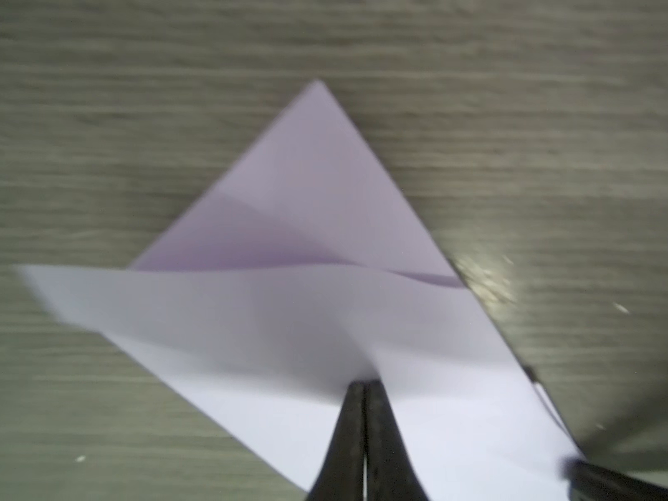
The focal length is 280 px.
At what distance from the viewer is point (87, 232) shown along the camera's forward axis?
0.268ft

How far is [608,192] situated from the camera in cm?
6.2

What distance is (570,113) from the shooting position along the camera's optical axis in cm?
5.6

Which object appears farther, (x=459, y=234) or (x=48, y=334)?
(x=48, y=334)

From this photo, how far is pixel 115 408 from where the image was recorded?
0.362 ft

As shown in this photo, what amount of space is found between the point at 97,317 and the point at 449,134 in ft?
0.37

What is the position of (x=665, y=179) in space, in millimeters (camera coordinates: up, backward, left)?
(16, -59, -81)

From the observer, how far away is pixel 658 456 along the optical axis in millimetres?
97

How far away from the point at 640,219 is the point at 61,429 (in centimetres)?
20.0

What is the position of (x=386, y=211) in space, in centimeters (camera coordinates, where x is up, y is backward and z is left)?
(0.9, -6.9, -1.4)

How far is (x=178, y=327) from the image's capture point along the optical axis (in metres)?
0.09

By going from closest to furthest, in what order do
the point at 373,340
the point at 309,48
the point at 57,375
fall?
the point at 309,48, the point at 373,340, the point at 57,375

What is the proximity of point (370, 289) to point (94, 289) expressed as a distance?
80mm

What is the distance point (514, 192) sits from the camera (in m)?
0.07

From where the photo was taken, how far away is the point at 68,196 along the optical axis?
0.08 meters

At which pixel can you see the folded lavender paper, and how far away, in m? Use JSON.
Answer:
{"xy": [282, 312], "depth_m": 0.084}

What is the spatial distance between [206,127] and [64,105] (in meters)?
0.03

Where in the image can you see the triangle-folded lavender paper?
(320,182)

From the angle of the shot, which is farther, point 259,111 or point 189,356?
point 189,356
